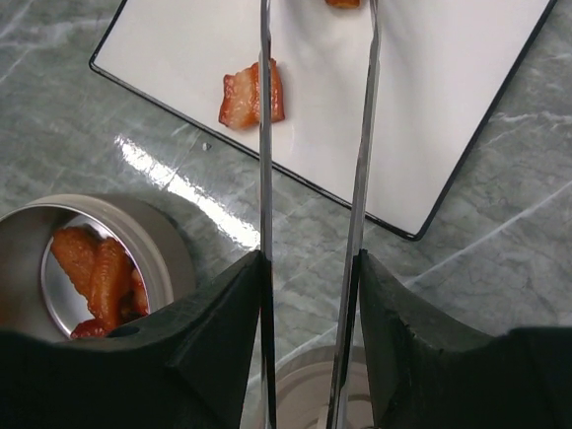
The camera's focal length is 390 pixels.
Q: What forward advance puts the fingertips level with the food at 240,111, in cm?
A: 9.9 centimeters
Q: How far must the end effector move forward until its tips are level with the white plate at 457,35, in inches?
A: 4.9 inches
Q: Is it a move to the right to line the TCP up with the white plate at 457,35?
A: yes
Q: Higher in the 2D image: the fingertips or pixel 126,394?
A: the fingertips
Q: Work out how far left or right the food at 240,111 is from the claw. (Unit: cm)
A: left by 4.1 centimeters
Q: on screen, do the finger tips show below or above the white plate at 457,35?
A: below
